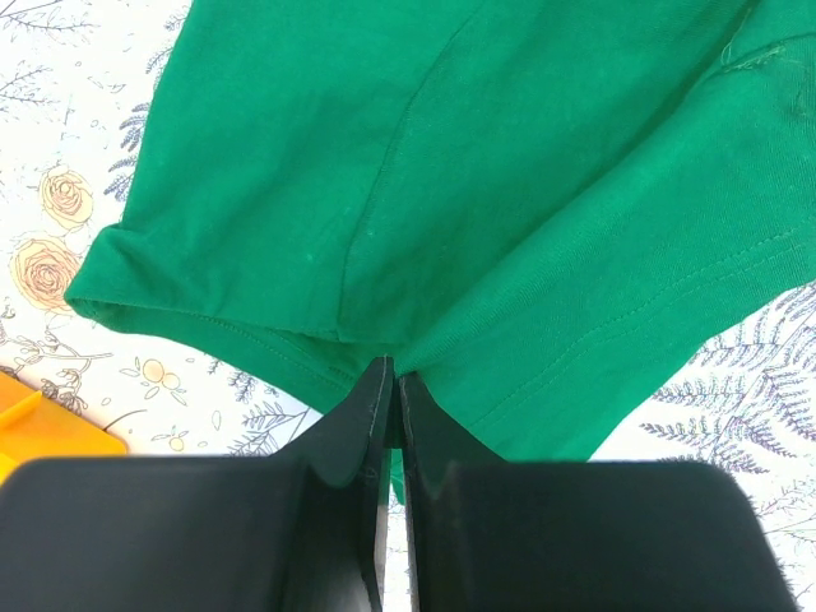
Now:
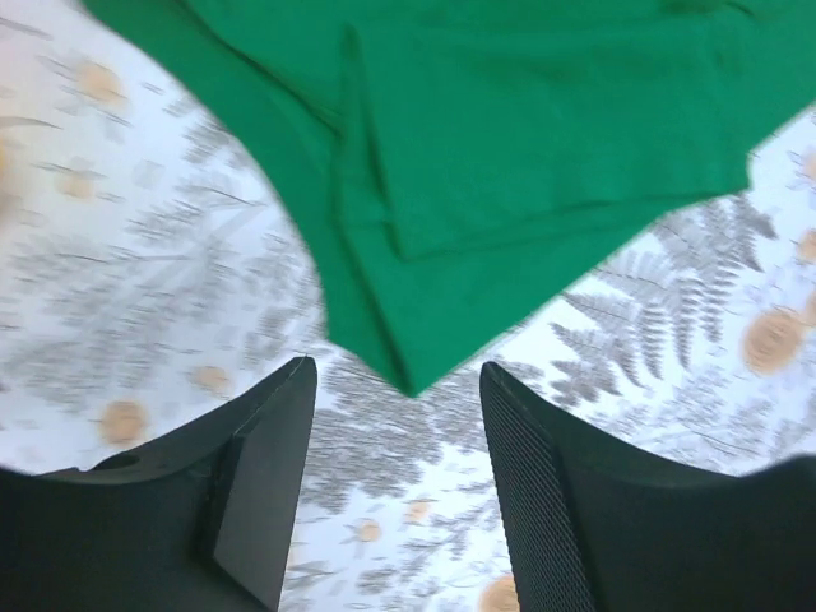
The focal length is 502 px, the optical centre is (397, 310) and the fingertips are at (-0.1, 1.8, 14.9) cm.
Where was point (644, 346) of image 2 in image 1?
[782, 413]
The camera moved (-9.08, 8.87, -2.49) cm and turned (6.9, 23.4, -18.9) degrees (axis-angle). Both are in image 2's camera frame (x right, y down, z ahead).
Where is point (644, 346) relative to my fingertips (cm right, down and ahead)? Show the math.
Match in image 1: (782, 413)
Lens distortion: small
Without the rotation = (782, 413) rotated by (-6.9, -23.4, 18.9) degrees = (482, 527)
Parallax in y = 527 - 346 = 181 px
Pixels from centre = 527 - 310 = 217 px
Depth = (focal length * move down - pixels from centre * move ahead) / parallax = (502 * 8.87 - 217 * (-2.49)) / 181 = (4452.74 - (-540.33)) / 181 = 4993.07 / 181 = 27.6 cm
Right of the camera = (x - centre x) * depth / focal length = (644 - 397) * 27.6 / 502 = 13.6 cm
Down from the camera = (y - centre y) * depth / focal length = (346 - 310) * 27.6 / 502 = 2.0 cm
From the fingertips = (right, down, depth) - fingertips = (13.6, 2.0, 27.6) - (-0.1, 1.8, 14.9) = (13.7, 0.2, 12.7) cm
Between the fingers? no
